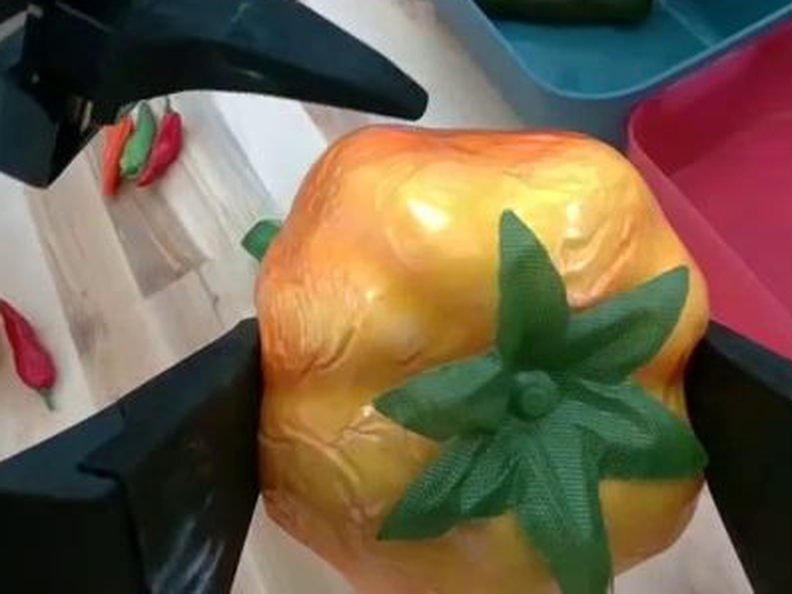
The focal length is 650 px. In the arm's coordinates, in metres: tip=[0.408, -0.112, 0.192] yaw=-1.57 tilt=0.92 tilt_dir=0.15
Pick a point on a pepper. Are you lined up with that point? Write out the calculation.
Pepper: pixel (479, 345)
Where the gripper would land if lowered straight down: (480, 348)
Gap right in the picture ≈ 0.002 m
Gap up in the picture ≈ -0.008 m
Picture right, in the arm's axes = (cos(yaw), sin(yaw)) = (cos(-1.57), sin(-1.57)) = (0.001, -1.000)
Picture up, in the arm's axes = (-sin(yaw), cos(yaw)) = (1.000, 0.001)
Move = gap right × picture right + gap up × picture up = 0.002 × (0.001, -1.000) + (-0.008) × (1.000, 0.001) = (-0.008, -0.002) m
Goal = tip + move = (0.408, -0.112) + (-0.008, -0.002) = (0.400, -0.114) m
Length of the move = √((-0.008)² + (-0.002)²) = 0.008 m
Lined up (within 0.02 m)? 0.008 < 0.02, so yes
